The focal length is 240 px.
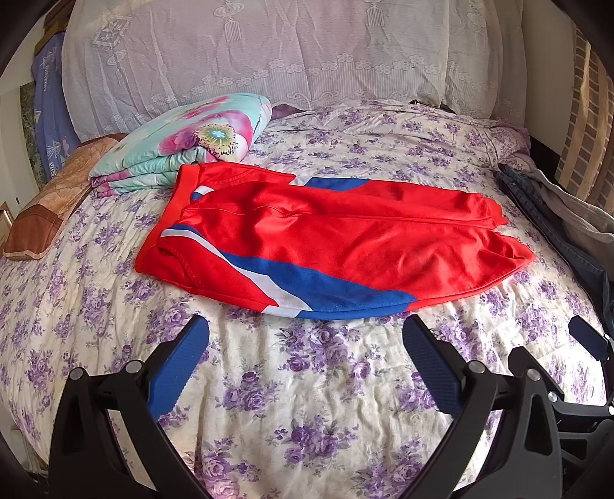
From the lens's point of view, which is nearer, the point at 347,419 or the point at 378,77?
the point at 347,419

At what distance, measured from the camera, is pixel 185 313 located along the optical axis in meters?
0.227

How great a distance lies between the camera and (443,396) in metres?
0.063

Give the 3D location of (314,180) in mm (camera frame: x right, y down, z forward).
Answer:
(19, -138, 438)

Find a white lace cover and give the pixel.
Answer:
(291,50)

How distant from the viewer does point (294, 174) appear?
469 mm

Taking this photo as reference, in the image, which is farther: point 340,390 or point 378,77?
point 378,77

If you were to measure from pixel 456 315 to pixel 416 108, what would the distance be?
0.652 m

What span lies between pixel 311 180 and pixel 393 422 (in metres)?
0.407

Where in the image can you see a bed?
(307, 402)

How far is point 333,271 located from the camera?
0.288 meters

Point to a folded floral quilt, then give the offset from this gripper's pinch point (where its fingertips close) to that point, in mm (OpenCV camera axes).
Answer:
(184, 141), offset (-235, -250, 251)

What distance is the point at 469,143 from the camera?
0.558 meters

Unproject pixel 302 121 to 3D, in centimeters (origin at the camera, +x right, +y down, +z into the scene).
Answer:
(-0.6, -41.1, 66.6)

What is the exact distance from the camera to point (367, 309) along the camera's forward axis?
0.762 feet

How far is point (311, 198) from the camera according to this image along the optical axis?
13.86 inches

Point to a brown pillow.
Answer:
(50, 200)

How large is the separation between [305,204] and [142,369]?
320 mm

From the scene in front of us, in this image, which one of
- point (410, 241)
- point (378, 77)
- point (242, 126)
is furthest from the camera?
point (378, 77)

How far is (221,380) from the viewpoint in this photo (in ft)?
0.625

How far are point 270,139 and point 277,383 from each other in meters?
0.616
